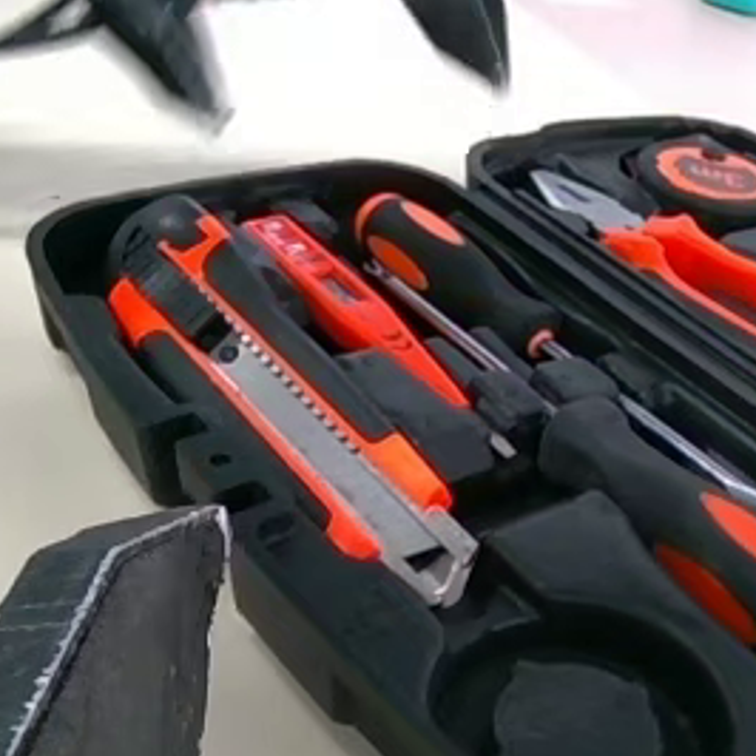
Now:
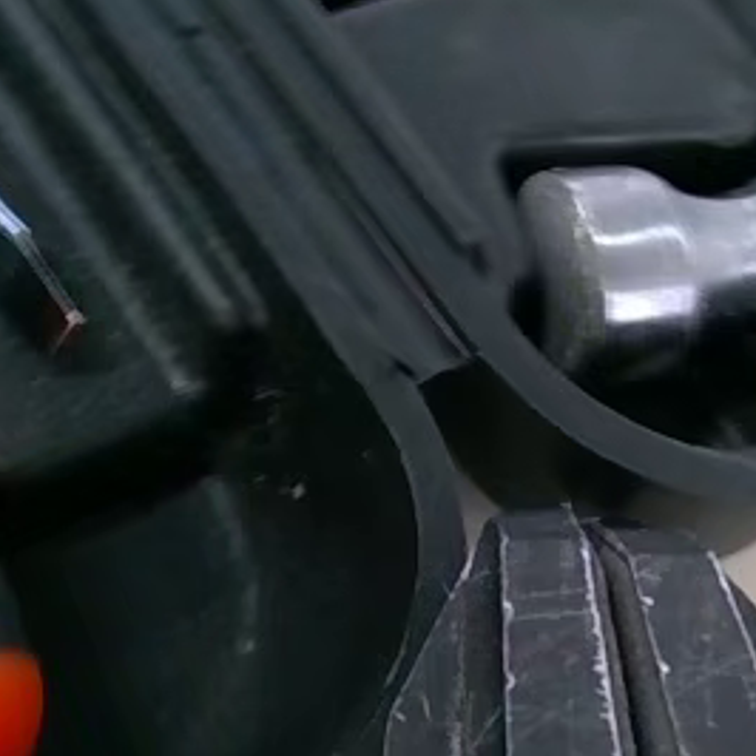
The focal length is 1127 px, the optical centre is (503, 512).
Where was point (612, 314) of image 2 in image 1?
out of view
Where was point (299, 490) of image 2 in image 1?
out of view
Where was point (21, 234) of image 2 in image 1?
out of view
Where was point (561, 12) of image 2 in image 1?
out of view
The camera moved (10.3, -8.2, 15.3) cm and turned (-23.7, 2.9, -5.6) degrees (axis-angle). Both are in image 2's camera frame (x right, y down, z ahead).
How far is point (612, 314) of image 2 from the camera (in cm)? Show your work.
In image 1: out of view, so can't triangulate
Estimated depth ≈ 11.3 cm
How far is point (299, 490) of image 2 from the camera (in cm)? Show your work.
In image 1: out of view, so can't triangulate
Estimated depth ≈ 11.3 cm
